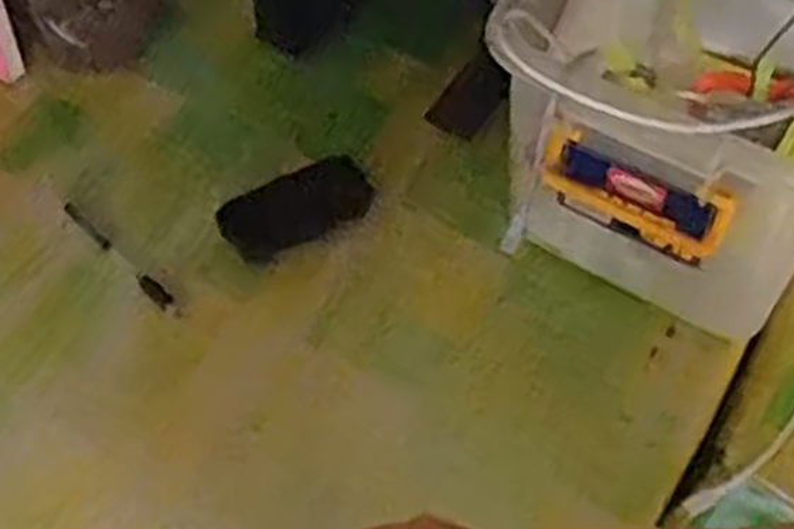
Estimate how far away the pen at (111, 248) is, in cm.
79.6
